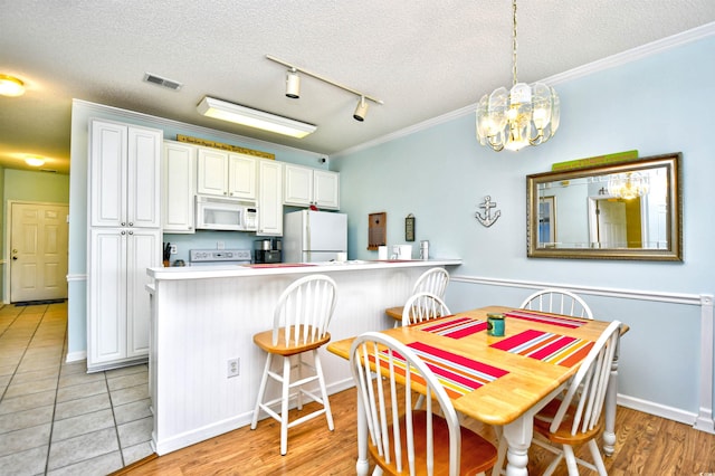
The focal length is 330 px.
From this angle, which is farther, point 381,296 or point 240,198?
point 240,198

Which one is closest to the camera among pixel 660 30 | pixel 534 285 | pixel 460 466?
pixel 460 466

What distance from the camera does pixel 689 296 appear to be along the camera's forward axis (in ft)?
7.14

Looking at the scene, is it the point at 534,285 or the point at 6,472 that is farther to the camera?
the point at 534,285

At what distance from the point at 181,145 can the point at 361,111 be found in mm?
2081

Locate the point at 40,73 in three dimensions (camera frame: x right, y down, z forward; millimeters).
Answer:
(-2586, -1346, 2719)

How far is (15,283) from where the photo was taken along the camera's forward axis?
20.2 feet

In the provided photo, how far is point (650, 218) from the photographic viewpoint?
2324mm

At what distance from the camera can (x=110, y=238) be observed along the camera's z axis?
3.13 m

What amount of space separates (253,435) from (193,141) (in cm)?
326

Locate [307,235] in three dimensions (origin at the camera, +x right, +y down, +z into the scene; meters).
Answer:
(-0.64, -0.04, 4.30)

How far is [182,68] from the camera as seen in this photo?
2.67 meters

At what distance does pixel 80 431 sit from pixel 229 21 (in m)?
2.73

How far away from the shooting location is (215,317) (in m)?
2.06

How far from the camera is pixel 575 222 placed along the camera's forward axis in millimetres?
2680

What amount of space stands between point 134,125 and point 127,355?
2229mm

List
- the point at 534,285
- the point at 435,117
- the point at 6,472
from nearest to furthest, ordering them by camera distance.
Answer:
the point at 6,472, the point at 534,285, the point at 435,117

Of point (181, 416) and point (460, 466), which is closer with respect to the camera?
point (460, 466)

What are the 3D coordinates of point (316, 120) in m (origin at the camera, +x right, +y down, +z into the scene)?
(-0.46, -1.34, 3.78)

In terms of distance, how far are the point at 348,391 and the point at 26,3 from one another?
3.25 metres

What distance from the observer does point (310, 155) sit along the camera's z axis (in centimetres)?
516

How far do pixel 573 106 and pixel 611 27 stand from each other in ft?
2.14

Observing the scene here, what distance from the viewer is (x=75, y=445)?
1.94 m
